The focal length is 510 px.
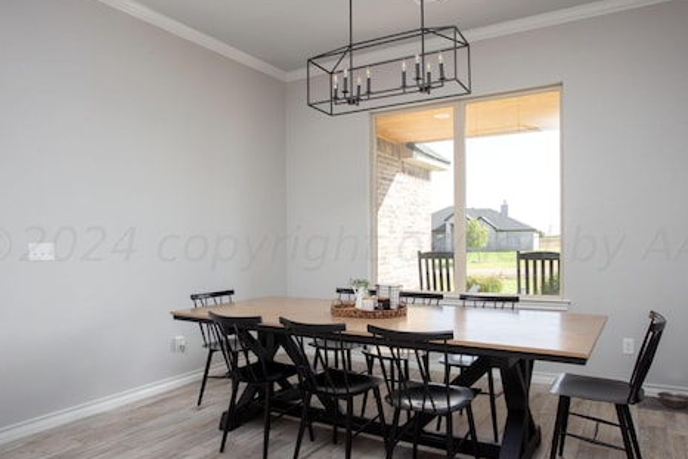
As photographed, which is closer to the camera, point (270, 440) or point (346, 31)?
point (270, 440)

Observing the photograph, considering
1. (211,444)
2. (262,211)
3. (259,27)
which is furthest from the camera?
(262,211)

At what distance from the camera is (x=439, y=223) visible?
16.8ft

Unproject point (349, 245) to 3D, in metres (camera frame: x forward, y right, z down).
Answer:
(5.49, 0.06, 0.18)

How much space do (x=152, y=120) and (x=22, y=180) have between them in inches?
47.6

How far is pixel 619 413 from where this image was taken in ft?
8.05

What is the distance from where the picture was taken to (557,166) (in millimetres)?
4482

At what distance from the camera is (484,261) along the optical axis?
15.8 feet

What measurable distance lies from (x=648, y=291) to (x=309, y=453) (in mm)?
2933

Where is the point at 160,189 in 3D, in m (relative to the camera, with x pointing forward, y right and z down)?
(4.35, -1.56, -0.33)

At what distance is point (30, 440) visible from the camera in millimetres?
3255

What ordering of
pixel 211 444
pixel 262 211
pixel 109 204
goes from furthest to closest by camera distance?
pixel 262 211, pixel 109 204, pixel 211 444

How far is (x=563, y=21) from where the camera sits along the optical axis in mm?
4358

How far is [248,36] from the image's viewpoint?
16.0ft

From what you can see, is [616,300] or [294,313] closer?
[294,313]

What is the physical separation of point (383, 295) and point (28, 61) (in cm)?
282

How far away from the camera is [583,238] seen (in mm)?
4237

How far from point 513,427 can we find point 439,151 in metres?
3.14

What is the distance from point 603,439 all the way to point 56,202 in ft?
13.0

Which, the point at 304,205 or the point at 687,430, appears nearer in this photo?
the point at 687,430

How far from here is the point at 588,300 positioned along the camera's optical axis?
4.20 m

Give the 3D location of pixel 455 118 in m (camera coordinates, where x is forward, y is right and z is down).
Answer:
(5.01, 1.11, -1.09)

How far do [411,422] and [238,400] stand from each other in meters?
1.44
